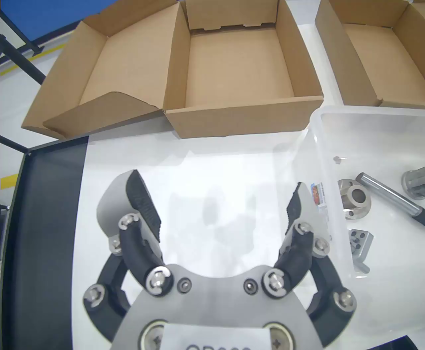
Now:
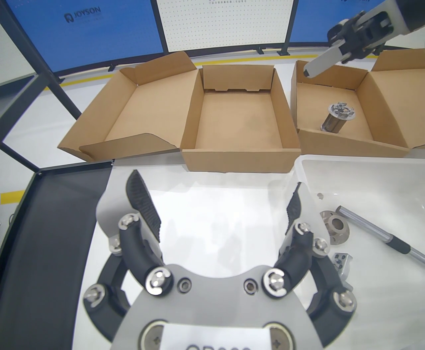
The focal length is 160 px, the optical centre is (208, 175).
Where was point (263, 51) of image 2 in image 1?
out of view
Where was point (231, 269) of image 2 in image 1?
[231, 250]
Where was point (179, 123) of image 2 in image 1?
[157, 77]
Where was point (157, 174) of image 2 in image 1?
[144, 146]
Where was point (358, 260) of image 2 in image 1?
[379, 237]
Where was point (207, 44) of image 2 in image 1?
out of view
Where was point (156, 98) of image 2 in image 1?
[130, 49]
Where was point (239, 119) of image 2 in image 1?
[238, 66]
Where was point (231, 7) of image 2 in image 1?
out of view
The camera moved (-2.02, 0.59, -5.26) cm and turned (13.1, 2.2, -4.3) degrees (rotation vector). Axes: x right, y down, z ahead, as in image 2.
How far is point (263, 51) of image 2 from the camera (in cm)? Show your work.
Match in image 1: out of view, so can't triangulate
Estimated depth ≈ 168.0 cm
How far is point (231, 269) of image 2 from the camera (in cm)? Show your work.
Match in image 1: (231, 250)
Lens distortion: small
Corrected for the turn = (231, 250) rotated by (-13.1, -2.2, 4.3) degrees = (220, 302)
Shift in y = 302 − 269 = 33 px
Pixels from centre = 302 − 175 = 127 px
Depth = (focal length × move down − pixels from centre × move ahead) / shift = (160 × 0.59 − 127 × (-5.26)) / 33 = (94.4 − (-668.02)) / 33 = 762.42 / 33 = 23.1 cm
